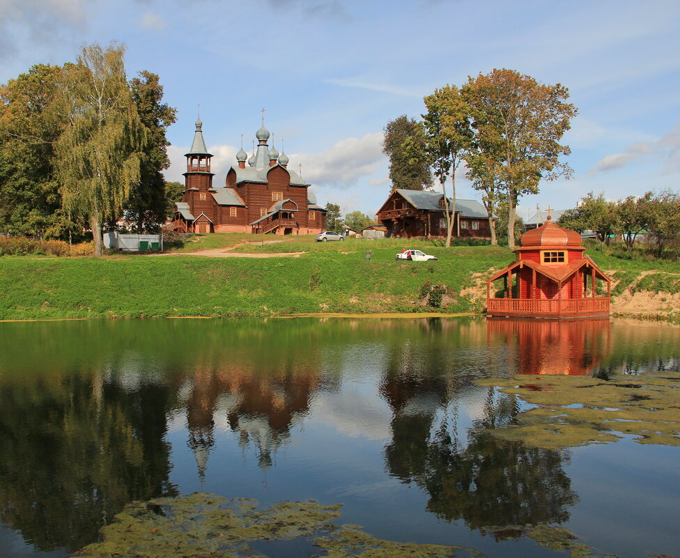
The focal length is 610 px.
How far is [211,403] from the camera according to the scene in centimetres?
1775

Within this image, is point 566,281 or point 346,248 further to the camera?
point 346,248

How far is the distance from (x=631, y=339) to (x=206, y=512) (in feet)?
83.8

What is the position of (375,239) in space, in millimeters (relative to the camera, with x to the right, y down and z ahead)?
(3963, -4473, 68562)

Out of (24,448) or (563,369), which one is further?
(563,369)

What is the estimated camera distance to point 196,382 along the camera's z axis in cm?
2044

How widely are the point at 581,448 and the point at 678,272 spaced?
3952cm

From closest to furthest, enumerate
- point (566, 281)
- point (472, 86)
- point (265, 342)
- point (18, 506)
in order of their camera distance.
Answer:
point (18, 506) < point (265, 342) < point (566, 281) < point (472, 86)

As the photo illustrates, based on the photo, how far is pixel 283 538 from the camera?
9477mm

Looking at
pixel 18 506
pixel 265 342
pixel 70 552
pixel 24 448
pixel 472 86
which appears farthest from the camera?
pixel 472 86

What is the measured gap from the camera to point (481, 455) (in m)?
13.0

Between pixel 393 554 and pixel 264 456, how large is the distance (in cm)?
506

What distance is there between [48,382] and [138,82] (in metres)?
46.6

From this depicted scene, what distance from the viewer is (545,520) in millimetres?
10188

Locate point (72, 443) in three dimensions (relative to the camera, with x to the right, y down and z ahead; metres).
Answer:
(-6.22, 3.82, 14.13)

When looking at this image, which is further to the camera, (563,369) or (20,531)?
(563,369)

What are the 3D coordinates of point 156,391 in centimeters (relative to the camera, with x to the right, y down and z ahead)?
(-582, 355, 1928)

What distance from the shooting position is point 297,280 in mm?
46438

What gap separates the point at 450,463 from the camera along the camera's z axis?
12.6 m

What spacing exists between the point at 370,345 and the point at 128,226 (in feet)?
188

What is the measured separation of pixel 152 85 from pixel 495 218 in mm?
44046

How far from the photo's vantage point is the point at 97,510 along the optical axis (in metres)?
10.5

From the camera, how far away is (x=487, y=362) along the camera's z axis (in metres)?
23.6
